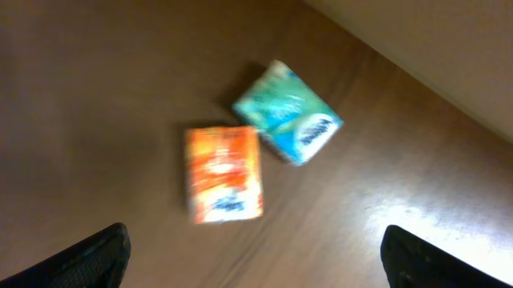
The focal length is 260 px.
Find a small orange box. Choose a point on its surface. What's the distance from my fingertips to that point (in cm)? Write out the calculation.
Where the fingertips would meet: pixel (253, 238), depth ≈ 9.5 cm
Small orange box: pixel (223, 148), depth ≈ 20.4 cm
Ahead = object depth − fingertip depth = 20.4 − 9.5 = 10.9 cm
Right of the fingertips ≈ -2.4 cm
Down from the fingertips ≈ -3.1 cm
Distance = √(ahead² + right² + down²) = √(10.9² + (-2.4)² + (-3.1)²) = 11.6 cm
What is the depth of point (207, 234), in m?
0.226
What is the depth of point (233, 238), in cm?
22.8
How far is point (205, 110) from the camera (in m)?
0.233
